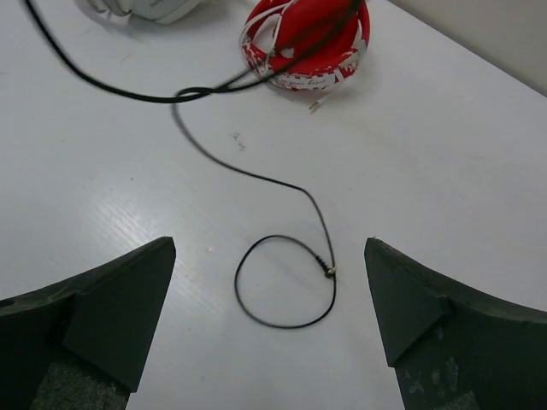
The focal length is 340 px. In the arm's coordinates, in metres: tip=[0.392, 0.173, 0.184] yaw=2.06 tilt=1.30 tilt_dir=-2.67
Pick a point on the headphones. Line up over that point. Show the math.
Headphones: at (166, 14)
Where the gripper would land: (260, 299)
Offset right in the picture ~ -0.122 m
Offset up in the picture ~ 0.319 m
Picture right, in the arm's axes = (cos(yaw), sin(yaw)) = (cos(2.06), sin(2.06)) = (-0.470, 0.883)
Picture up, in the arm's axes = (-sin(yaw), cos(yaw)) = (-0.883, -0.470)
Move = offset right * picture right + offset up * picture up = -0.122 * (-0.470, 0.883) + 0.319 * (-0.883, -0.470) = (-0.224, -0.258) m
Target = tip + move = (0.392, 0.173) + (-0.224, -0.258) = (0.168, -0.085) m
Length of the move = sqrt((-0.224)**2 + (-0.258)**2) = 0.342 m
Lined up to begin with (within 0.02 m)? 0.342 >= 0.02, so no
